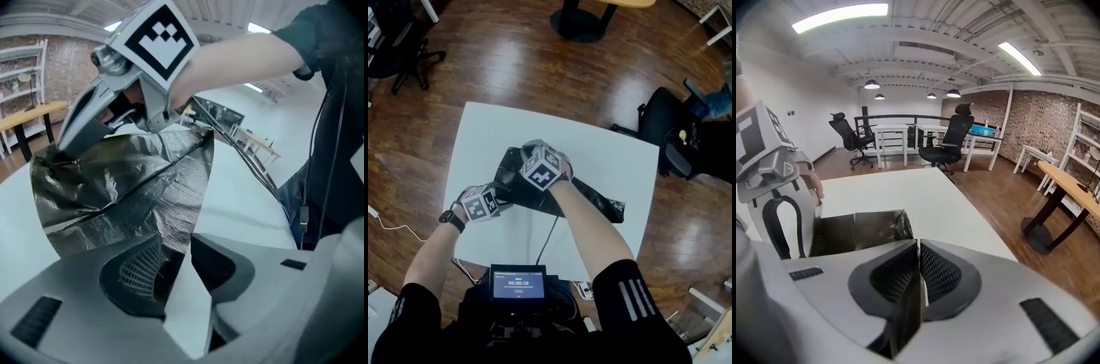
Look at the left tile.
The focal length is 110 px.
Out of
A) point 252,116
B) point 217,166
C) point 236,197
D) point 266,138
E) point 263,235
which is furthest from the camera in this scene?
point 252,116

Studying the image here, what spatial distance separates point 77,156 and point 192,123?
17.074 ft

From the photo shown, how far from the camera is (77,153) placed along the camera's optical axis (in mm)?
79

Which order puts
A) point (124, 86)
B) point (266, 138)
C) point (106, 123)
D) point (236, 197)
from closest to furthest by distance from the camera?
point (124, 86) → point (106, 123) → point (236, 197) → point (266, 138)

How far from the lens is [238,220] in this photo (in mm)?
185

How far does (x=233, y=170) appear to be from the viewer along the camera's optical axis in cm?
32.8

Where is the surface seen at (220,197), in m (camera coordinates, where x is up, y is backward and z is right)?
(-0.032, -0.215, 0.079)

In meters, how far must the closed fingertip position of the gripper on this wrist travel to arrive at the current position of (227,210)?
0.119

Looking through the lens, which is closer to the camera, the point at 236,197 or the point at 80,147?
the point at 80,147

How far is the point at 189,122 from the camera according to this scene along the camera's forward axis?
457.5 cm

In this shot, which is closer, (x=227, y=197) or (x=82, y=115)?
(x=82, y=115)

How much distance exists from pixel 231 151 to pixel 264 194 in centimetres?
25.6

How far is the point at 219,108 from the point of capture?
4.352 meters

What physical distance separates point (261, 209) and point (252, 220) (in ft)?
0.211

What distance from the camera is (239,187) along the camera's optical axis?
265mm

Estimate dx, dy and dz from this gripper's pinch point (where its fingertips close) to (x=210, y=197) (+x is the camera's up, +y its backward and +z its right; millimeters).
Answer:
(19, -94, 55)

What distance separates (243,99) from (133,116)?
19.535 ft

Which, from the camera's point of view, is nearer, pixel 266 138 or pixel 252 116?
pixel 266 138

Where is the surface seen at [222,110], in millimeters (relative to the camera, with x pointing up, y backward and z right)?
(3338, -4338, 1966)

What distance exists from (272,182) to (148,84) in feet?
11.089

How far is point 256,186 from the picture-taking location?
300 mm

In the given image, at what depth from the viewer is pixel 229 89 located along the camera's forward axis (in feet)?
12.661

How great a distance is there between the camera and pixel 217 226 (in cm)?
16.3

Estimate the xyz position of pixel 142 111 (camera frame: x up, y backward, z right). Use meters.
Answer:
(0.084, -0.109, -0.046)

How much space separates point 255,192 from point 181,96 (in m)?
0.297

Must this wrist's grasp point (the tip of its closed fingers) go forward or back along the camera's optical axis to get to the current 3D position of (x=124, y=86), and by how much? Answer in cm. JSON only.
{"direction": "back", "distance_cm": 4.9}

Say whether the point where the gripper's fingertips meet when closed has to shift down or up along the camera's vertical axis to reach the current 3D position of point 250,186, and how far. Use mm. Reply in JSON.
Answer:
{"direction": "up", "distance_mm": 37}
